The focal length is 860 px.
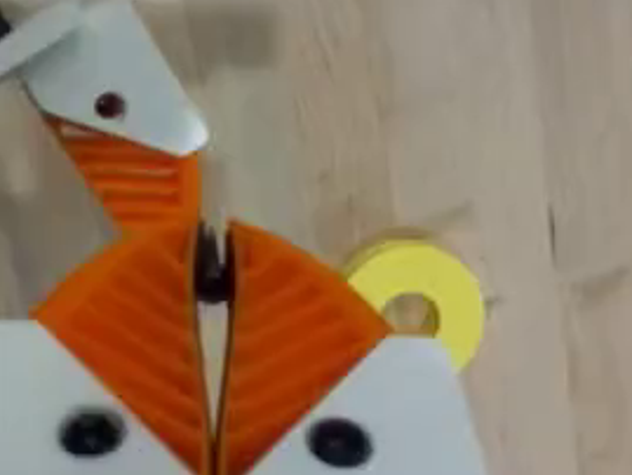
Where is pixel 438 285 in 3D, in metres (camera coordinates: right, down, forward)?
(0.065, 0.026, 0.486)

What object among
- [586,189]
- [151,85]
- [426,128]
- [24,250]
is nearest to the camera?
[151,85]

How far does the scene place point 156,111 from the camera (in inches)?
10.12

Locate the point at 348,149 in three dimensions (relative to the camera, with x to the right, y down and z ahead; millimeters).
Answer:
(17, -48, 467)

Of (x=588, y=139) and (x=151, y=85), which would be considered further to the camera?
(x=588, y=139)

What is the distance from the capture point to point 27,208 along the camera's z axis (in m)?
0.42

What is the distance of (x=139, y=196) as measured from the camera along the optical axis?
0.27 m

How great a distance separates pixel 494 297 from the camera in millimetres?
516

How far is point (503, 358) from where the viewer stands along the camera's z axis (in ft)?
1.74

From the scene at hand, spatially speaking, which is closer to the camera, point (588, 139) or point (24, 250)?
point (24, 250)

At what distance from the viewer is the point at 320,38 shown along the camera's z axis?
0.45m

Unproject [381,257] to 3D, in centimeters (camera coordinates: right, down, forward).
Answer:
(3.4, 1.0, 47.2)

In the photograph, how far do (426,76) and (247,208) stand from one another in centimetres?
11.9

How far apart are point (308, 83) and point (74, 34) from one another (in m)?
0.22

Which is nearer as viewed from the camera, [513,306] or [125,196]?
[125,196]

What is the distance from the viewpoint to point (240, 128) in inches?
17.54

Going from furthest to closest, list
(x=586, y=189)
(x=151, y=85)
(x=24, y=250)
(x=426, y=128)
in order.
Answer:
(x=586, y=189), (x=426, y=128), (x=24, y=250), (x=151, y=85)

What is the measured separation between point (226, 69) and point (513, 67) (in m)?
0.16

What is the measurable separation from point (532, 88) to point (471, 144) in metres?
0.04

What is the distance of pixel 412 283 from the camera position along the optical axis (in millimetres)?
481

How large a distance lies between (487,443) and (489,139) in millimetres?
184

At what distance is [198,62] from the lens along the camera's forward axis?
0.43 m

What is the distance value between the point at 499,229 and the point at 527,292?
4.4 centimetres
